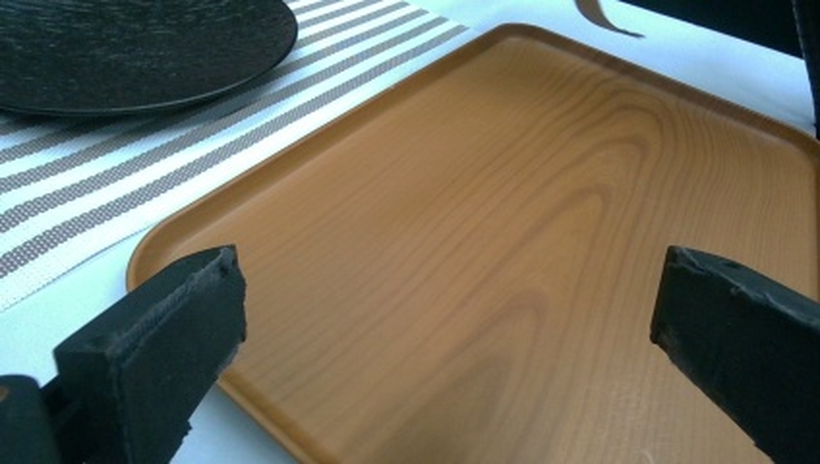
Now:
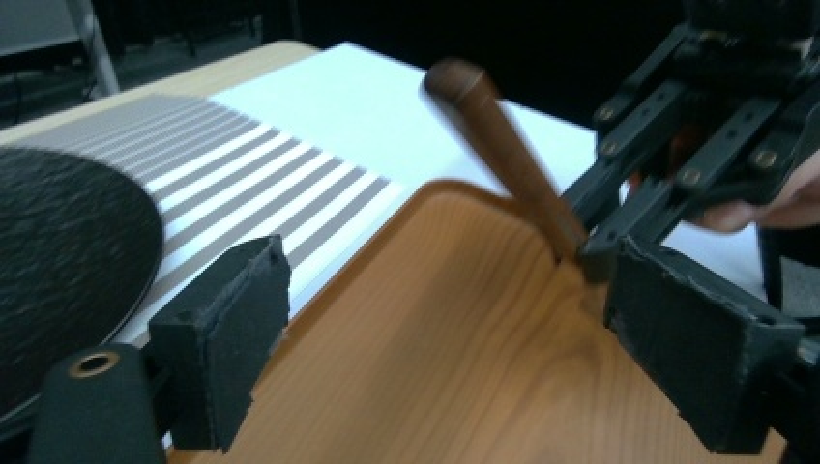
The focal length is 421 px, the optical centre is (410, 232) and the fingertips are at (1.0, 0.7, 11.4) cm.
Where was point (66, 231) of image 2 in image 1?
[221, 22]
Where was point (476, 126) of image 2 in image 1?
out of view
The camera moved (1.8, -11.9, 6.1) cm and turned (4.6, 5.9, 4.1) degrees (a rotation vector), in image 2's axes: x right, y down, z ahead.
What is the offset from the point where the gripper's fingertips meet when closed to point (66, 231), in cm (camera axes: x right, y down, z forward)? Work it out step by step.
Same point in image 1: (221, 22)
Lens distortion: small
With the camera's turn undone = (221, 22) rotated by (-4.6, -5.9, -4.1) degrees = (160, 68)
Shift in y = 68 - 231 = -163 px
Pixels from centre = 68 - 232 = -164 px
Depth = (focal length * move down - pixels from centre * move ahead) / shift = (421 * (-11.9) - (-164) * 6.1) / (-163) = (-5009.9 - (-1000.4)) / (-163) = -4009.5 / (-163) = 24.6 cm
Right of the camera ~ -20.3 cm
Down from the camera ~ -0.1 cm
Offset = (right, down, depth) - fingertips = (-20.3, -0.1, 24.6) - (1.0, 0.7, 11.4) = (-21.3, -0.8, 13.2) cm
Between the fingers? no
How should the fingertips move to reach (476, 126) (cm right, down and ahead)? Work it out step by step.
Same point in image 1: out of view, so can't triangulate
Depth ~ 10.6 cm
Right of the camera = (x - centre x) * depth / focal length = (476 - 410) * 10.6 / 421 = 1.7 cm
Down from the camera = (y - centre y) * depth / focal length = (126 - 232) * 10.6 / 421 = -2.7 cm
Offset = (right, down, depth) - fingertips = (1.7, -2.7, 10.6) - (1.0, 0.7, 11.4) = (0.7, -3.4, -0.8) cm
Between the fingers? no
